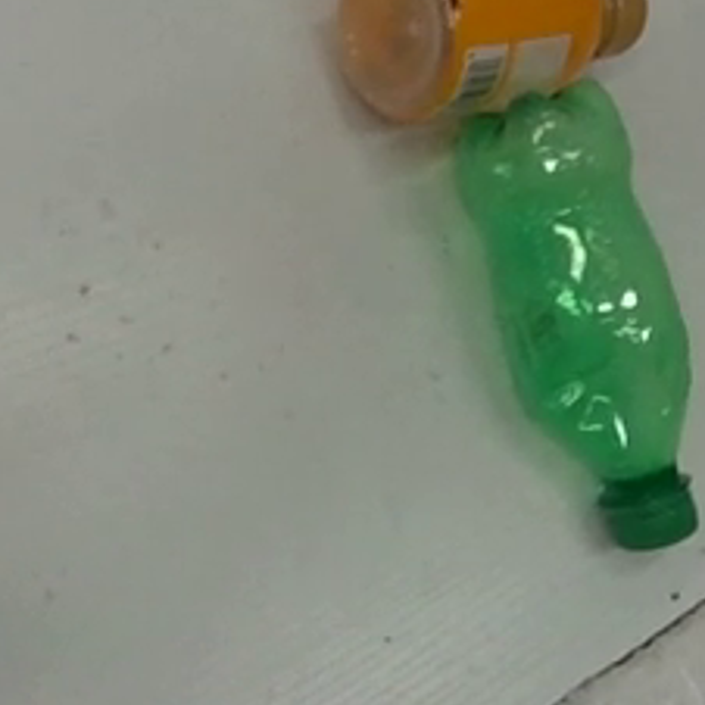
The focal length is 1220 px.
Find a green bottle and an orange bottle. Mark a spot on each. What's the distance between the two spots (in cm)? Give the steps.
Green bottle: at (591, 322), depth: about 40.2 cm
Orange bottle: at (460, 23), depth: about 39.4 cm
Difference in the image plane: about 10.7 cm
Depth difference = 40.2 - 39.4 = 0.8 cm
Total distance = sqrt(difference in the image plane^2 + depth difference^2) = sqrt(10.7^2 + 0.8^2) = 10.7 cm
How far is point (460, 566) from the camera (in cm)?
40.2
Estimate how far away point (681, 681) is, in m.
0.414
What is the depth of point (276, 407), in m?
0.395
